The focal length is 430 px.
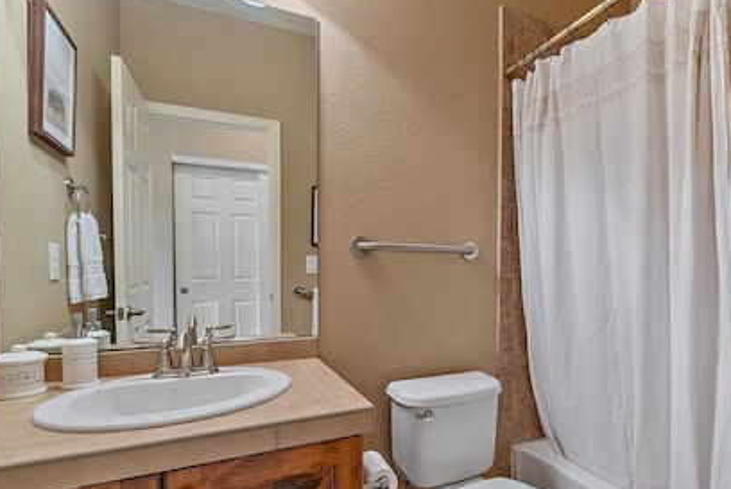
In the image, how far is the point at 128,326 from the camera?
1.35 metres

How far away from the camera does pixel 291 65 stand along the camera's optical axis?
59.3 inches

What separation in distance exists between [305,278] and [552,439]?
1.16 m

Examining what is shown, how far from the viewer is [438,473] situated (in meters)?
1.38

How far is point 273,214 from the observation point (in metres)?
1.49

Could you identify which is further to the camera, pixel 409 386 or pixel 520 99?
pixel 520 99

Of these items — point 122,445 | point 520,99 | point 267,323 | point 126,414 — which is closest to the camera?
point 122,445

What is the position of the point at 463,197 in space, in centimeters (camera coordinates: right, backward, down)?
(41, -170, -18)

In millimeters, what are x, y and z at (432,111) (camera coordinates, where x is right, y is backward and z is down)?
(278, -1666, -501)

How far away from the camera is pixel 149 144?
1410mm

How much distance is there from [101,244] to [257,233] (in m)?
0.41

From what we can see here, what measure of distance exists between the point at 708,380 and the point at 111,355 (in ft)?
5.49

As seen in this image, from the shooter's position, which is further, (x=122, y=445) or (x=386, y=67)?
(x=386, y=67)

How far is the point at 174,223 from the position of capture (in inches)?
55.9

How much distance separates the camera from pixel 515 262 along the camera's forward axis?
1.76m

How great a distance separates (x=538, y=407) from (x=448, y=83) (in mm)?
1353

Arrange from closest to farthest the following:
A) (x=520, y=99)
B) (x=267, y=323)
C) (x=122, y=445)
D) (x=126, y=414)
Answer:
1. (x=122, y=445)
2. (x=126, y=414)
3. (x=267, y=323)
4. (x=520, y=99)

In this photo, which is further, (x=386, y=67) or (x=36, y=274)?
(x=386, y=67)

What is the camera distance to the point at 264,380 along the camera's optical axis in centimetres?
119

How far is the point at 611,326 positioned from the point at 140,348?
4.80ft

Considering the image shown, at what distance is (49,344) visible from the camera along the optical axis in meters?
1.26

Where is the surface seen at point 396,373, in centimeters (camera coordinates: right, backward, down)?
(13, -158, 49)

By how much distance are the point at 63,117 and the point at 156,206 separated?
0.31 metres
